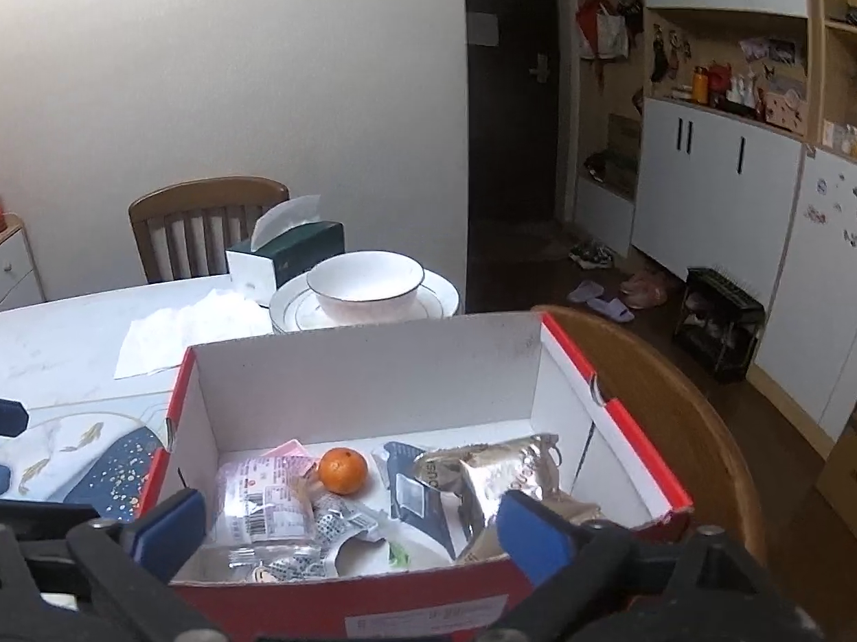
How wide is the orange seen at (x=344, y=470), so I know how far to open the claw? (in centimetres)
Around 3.7 cm, I'd say.
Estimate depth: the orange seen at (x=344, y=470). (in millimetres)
That's 373 mm.
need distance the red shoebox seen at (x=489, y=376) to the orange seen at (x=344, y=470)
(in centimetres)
They're about 14.3 cm apart.
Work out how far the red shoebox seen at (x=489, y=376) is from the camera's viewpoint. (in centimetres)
41.4 cm.
